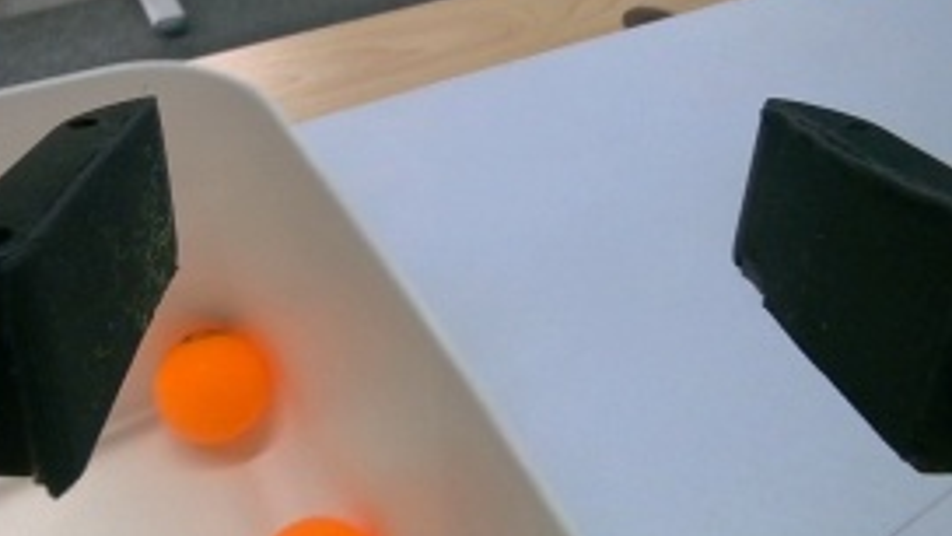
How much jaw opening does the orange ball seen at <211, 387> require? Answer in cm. 4.1
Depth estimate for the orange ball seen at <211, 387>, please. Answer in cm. 26.7
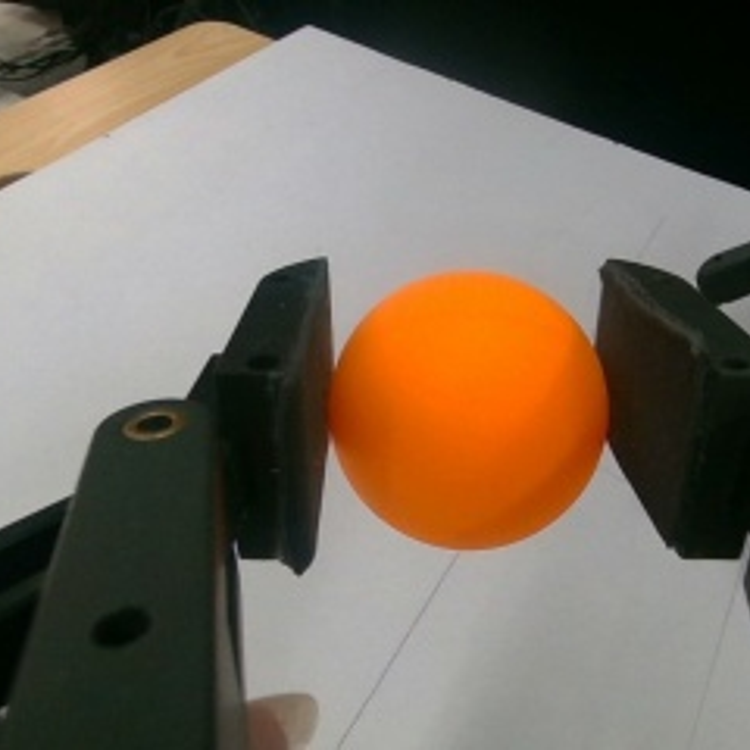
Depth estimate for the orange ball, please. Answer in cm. 9.9
